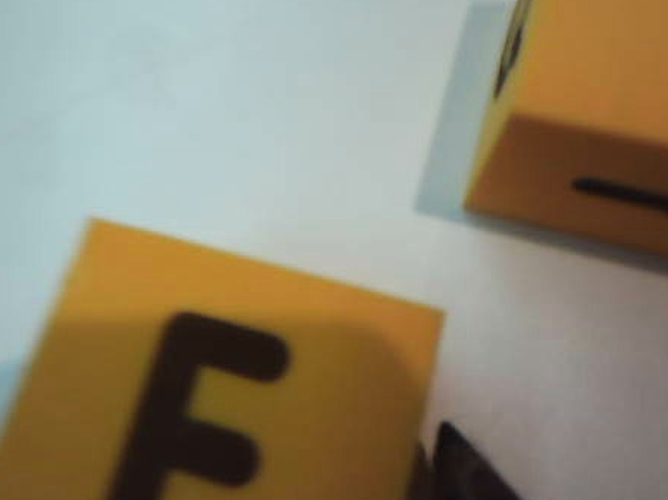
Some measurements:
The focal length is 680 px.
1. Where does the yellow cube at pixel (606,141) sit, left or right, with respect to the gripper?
Should be right.
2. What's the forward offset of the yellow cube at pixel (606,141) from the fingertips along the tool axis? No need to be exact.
About 2 centimeters along the axis.
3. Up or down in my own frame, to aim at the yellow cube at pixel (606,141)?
Needs to go up.
